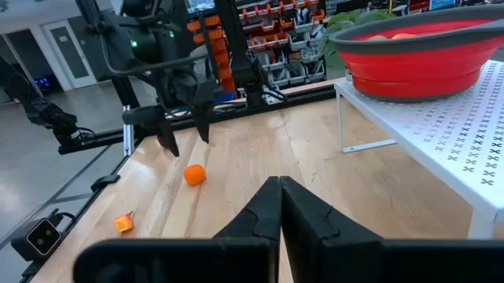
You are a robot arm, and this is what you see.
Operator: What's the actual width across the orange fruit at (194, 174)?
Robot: 4.0cm
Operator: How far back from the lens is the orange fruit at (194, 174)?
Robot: 48.6cm
